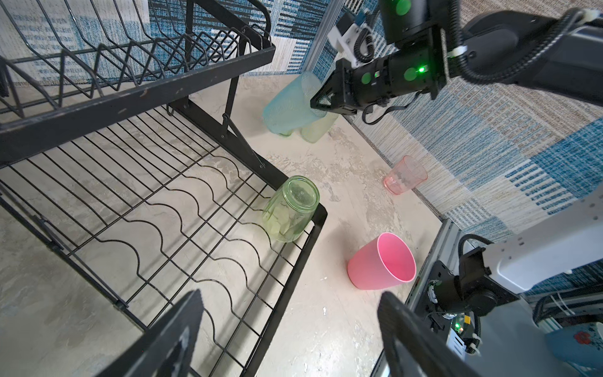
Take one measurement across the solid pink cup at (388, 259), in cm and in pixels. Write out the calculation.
True size ~ 12.0 cm
Edges: (347, 271), (411, 253)
Apparent size = sqrt((411 - 347)**2 + (271 - 253)**2) = 66 px
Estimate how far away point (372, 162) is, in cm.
69.2
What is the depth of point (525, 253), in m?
0.317
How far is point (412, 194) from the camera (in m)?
0.678
